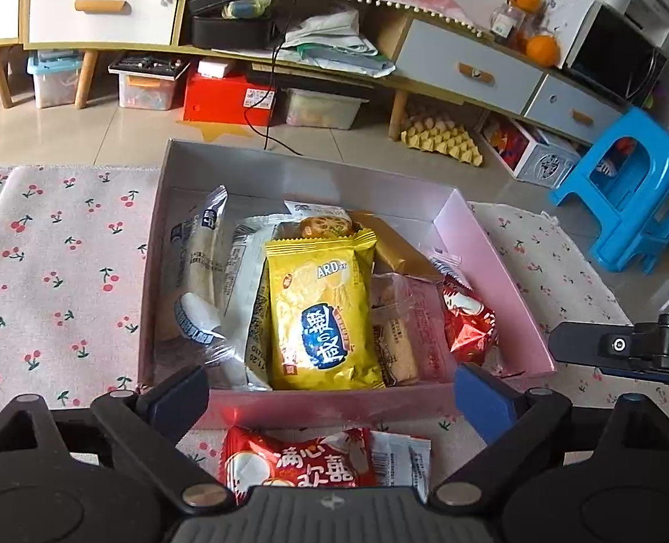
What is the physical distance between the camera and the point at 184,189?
309mm

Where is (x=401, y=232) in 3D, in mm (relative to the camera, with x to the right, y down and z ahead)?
(58, -33, 369)

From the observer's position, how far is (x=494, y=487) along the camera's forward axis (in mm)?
61

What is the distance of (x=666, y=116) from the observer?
1231 mm

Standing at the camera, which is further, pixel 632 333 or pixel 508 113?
pixel 508 113

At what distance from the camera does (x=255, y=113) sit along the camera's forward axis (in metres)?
1.012

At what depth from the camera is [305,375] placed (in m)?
0.213

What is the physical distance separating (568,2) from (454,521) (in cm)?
140.9

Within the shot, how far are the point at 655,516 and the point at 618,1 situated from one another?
137.9 centimetres

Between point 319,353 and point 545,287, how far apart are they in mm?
277

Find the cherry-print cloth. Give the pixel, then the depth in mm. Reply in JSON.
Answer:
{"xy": [17, 281], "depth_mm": 216}

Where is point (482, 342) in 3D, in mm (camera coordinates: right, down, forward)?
(85, 41, 236)

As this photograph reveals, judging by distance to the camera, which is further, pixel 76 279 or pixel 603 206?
pixel 603 206

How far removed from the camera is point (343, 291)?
0.221m

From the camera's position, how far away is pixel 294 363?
21.7 centimetres

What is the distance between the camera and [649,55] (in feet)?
3.314

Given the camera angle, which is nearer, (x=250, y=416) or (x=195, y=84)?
(x=250, y=416)

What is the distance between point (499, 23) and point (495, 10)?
0.128 m
